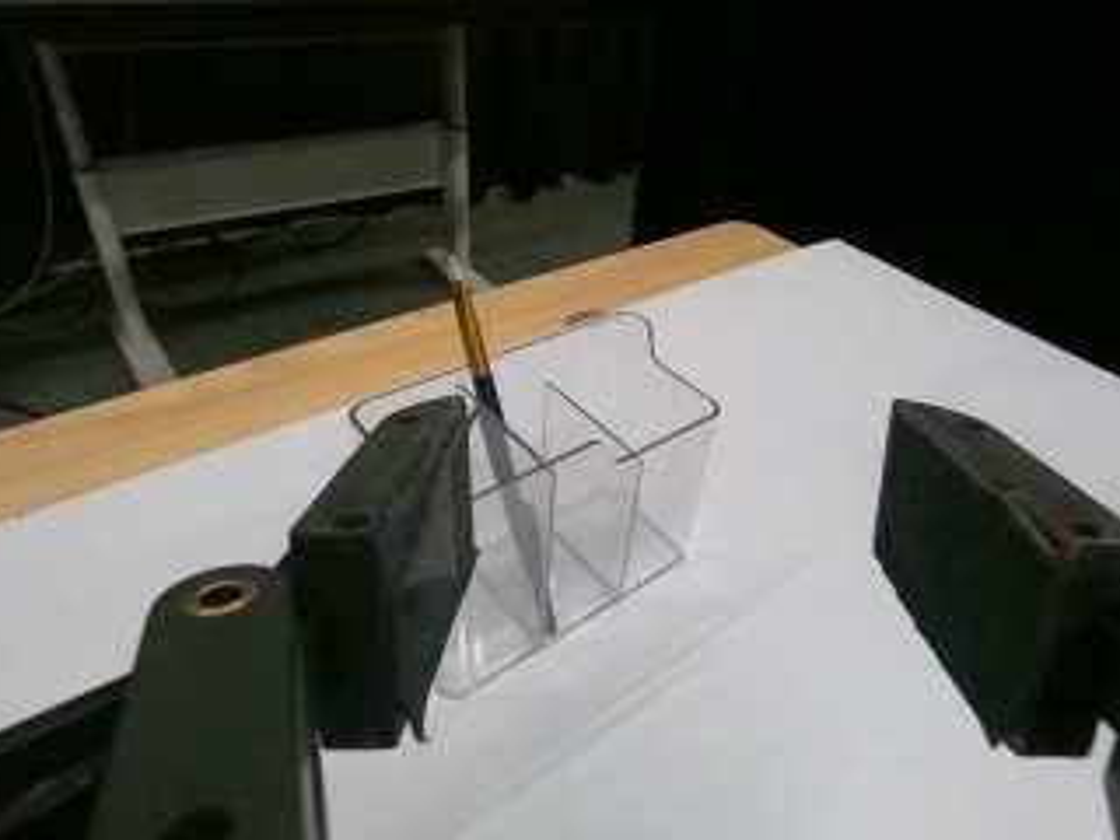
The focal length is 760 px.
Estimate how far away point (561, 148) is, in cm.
241.3
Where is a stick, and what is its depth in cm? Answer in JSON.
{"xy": [474, 358], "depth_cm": 27.4}
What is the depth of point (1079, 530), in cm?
6.9
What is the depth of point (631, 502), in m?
0.288
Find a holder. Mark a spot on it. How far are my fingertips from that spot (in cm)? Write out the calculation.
Where the fingertips would meet: at (671, 464), depth ≈ 11.2 cm
Holder: at (631, 456), depth ≈ 27.1 cm
Ahead = object depth − fingertip depth = 27.1 − 11.2 = 15.9 cm
Right of the fingertips ≈ 0.1 cm
Down from the fingertips ≈ 0.7 cm
Distance = √(ahead² + right² + down²) = √(15.9² + 0.1² + 0.7²) = 15.9 cm
